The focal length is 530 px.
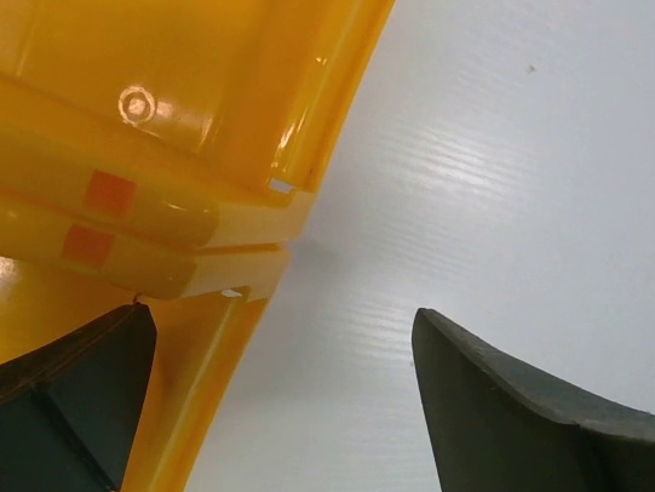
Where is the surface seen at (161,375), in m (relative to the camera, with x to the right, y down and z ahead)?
(-0.048, 0.037, 0.148)

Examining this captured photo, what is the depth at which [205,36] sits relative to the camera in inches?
6.06

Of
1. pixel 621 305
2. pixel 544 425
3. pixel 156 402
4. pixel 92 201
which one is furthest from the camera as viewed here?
pixel 621 305

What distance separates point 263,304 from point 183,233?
0.053 m

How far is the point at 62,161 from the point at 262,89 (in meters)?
0.075

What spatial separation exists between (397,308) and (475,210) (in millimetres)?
49

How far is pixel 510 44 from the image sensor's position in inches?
7.72

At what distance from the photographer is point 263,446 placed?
0.675 ft

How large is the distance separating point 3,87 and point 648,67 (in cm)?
23.7

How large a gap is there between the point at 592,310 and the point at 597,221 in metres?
0.046

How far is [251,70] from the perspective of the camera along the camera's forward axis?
0.519 feet

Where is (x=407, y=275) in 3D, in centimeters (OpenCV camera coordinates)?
(3.1, 1.2, 20.8)

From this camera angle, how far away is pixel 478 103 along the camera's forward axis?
0.198m

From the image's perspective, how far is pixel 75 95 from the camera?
0.474ft

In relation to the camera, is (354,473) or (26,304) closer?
(26,304)

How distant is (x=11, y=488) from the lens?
2.92 inches

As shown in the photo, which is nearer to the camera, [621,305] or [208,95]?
[208,95]

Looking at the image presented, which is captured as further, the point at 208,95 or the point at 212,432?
the point at 212,432

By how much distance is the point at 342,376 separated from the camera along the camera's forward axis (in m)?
0.210

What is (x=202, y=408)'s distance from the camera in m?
0.150

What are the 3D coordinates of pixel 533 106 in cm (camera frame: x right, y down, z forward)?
(7.9, -5.4, 20.8)

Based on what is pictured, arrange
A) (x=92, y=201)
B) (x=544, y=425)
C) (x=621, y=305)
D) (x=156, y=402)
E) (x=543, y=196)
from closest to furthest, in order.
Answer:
1. (x=544, y=425)
2. (x=92, y=201)
3. (x=156, y=402)
4. (x=543, y=196)
5. (x=621, y=305)

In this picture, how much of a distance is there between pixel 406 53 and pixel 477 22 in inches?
1.18
